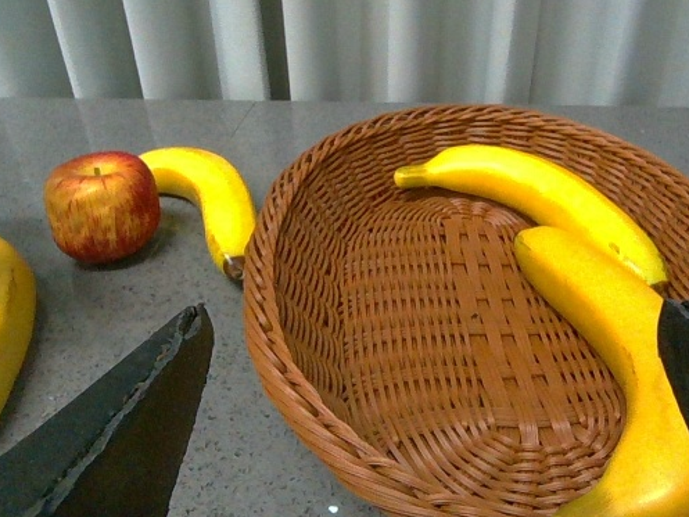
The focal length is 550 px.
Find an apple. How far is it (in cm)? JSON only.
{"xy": [100, 196], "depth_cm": 33.7}
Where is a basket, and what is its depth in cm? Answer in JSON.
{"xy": [408, 352], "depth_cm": 28.3}
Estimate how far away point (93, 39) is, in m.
0.629
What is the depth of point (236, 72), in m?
0.637
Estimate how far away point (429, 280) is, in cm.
33.3
